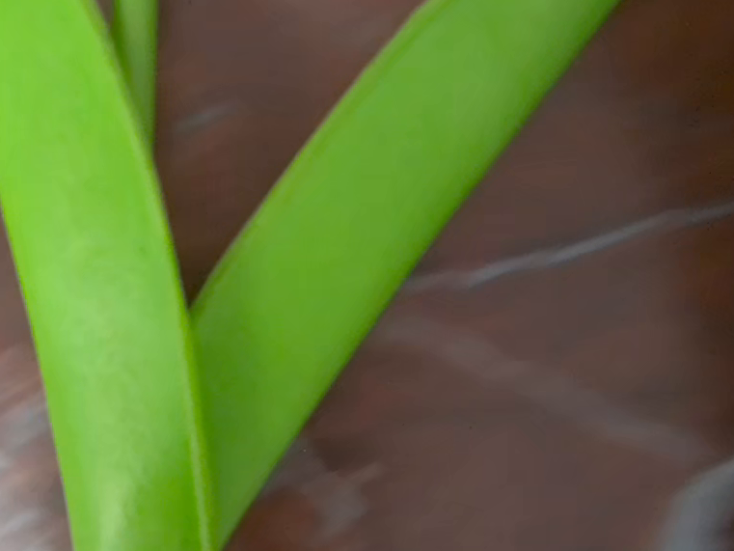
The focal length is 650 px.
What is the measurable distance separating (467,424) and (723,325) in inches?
1.24

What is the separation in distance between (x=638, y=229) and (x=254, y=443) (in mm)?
53

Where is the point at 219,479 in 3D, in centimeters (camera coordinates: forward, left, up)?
(8.1, 1.8, -2.4)

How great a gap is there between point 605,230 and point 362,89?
0.035 meters

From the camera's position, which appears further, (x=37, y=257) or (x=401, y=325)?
(x=401, y=325)

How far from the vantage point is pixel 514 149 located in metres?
0.094

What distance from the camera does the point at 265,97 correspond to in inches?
3.38

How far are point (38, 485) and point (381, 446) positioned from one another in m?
0.048

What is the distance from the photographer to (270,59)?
0.281 ft

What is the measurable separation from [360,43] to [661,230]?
0.139ft

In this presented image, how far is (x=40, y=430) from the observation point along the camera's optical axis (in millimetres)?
81

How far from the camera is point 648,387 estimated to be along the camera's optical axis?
0.100m

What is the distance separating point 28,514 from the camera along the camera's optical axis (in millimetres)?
82

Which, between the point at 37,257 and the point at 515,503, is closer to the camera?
the point at 37,257

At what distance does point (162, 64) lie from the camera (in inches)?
3.24

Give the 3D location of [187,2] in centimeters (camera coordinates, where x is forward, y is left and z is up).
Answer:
(8.2, 2.2, 3.2)

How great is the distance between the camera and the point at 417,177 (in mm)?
86

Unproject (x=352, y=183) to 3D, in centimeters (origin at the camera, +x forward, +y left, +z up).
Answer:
(8.4, 0.3, 1.0)

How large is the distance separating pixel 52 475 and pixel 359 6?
0.229 feet

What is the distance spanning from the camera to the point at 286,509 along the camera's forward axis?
3.56 inches
